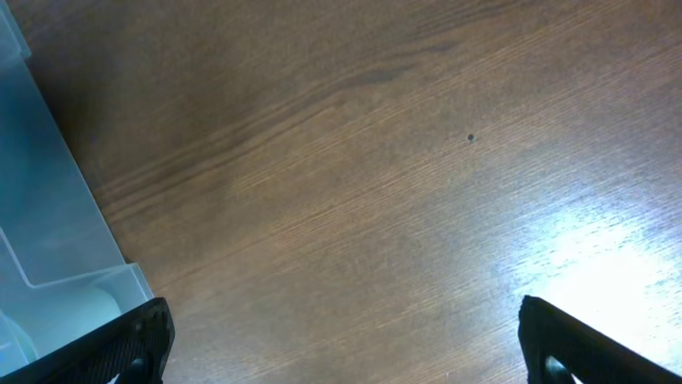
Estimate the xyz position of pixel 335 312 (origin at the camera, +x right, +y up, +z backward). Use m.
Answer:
(-0.002, -0.102, -0.291)

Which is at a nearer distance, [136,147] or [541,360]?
[541,360]

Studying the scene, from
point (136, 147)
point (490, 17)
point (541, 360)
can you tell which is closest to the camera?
point (541, 360)

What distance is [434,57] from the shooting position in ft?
0.901

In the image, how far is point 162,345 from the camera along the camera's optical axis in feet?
0.306

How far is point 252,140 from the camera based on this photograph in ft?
0.955

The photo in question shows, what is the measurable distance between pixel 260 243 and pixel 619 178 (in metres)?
0.291

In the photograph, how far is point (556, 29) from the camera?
266 mm

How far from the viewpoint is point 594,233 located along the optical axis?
10.61 inches

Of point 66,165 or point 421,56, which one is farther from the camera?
point 66,165

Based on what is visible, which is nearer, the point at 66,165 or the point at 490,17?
the point at 490,17

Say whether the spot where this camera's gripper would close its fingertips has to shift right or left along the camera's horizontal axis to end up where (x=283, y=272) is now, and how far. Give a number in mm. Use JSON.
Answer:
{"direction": "left", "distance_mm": 46}

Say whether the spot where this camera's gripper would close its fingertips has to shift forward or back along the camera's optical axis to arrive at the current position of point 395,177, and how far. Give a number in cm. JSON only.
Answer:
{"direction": "forward", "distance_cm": 18.7}

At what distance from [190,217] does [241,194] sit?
0.165 ft

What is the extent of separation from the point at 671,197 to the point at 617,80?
0.099 metres

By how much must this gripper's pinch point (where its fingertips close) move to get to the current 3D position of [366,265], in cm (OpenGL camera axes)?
(2.4, -2.7, -19.2)

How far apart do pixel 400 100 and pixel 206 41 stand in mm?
171

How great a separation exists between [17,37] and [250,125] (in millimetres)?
228

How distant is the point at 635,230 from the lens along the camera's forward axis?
0.874 feet

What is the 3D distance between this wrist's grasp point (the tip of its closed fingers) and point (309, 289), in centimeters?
20.5

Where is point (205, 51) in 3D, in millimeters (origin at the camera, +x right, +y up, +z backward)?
(-112, 118, -292)

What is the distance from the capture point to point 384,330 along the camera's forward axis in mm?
288

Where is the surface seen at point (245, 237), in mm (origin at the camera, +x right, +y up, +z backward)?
(-79, -40, -296)

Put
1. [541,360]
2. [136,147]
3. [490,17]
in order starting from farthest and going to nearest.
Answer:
[136,147], [490,17], [541,360]

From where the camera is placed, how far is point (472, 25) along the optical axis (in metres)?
0.271

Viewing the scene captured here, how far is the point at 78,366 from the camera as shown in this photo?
0.066m

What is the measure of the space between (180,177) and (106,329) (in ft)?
0.792
